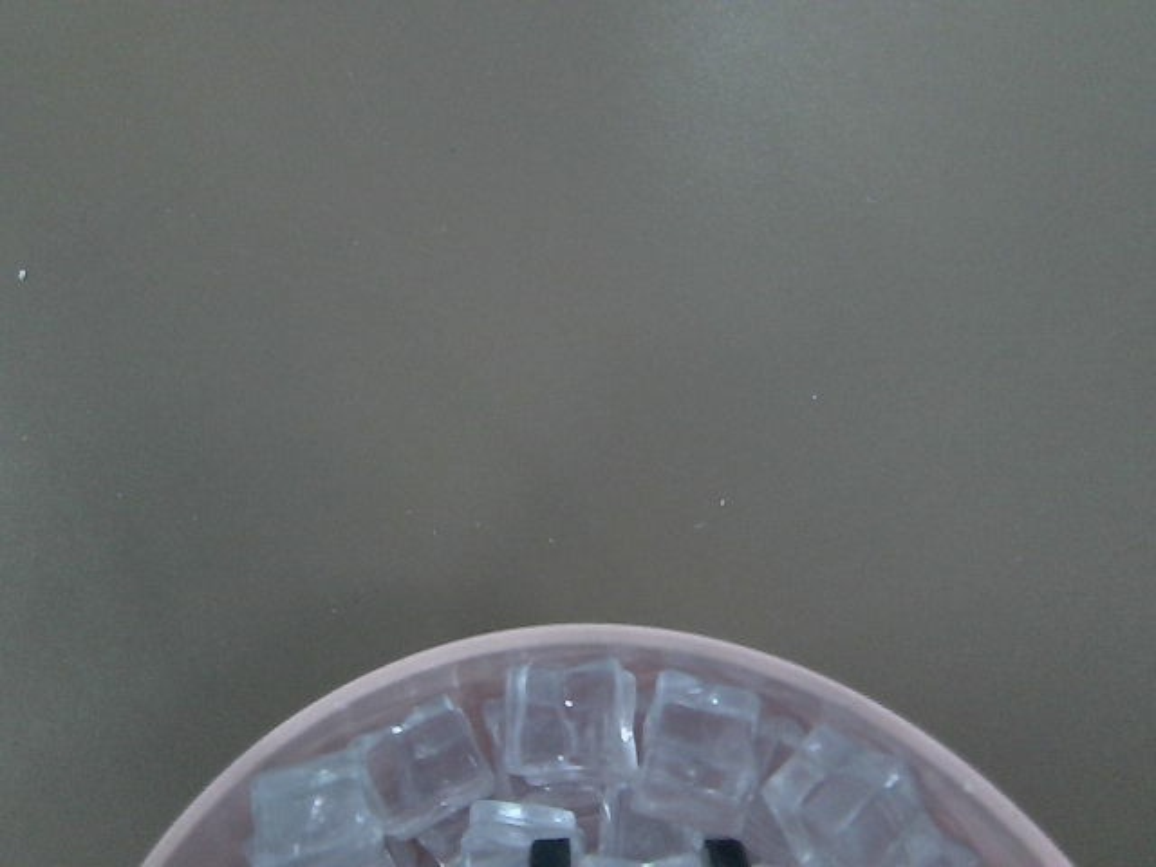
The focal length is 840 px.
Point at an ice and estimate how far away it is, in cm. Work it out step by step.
Location: (696, 781)
Edges: (681, 823), (719, 685)
Apparent span = √((719 − 681)² + (823 − 685)²) = 143 px
Physical span ≈ 2.9 cm
Depth = focal length × physical span / apparent span = 840 × 2.9 / 143 = 17.0 cm
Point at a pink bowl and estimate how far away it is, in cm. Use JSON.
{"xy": [210, 831], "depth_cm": 16.7}
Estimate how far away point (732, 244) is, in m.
0.265
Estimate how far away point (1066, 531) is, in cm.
23.3
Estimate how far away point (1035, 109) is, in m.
0.260
